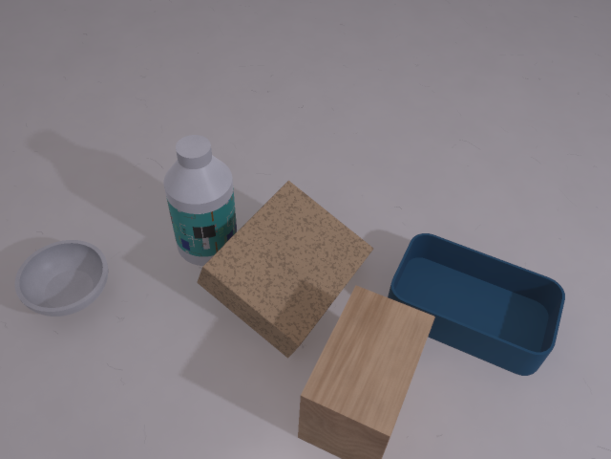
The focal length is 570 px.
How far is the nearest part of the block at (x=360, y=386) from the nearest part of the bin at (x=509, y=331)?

3.1 cm

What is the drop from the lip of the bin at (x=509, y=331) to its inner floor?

3.5 cm

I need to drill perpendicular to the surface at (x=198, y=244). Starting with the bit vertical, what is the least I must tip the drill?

90°

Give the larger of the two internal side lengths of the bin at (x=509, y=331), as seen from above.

14.1 cm

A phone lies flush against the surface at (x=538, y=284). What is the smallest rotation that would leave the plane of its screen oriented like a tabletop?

90°

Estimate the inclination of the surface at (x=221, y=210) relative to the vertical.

0°

